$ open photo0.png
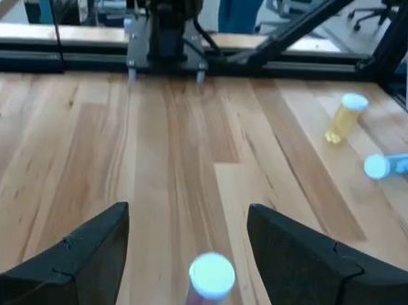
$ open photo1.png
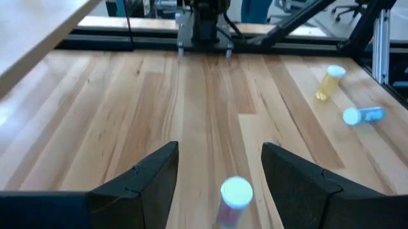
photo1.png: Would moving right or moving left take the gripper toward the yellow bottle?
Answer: right
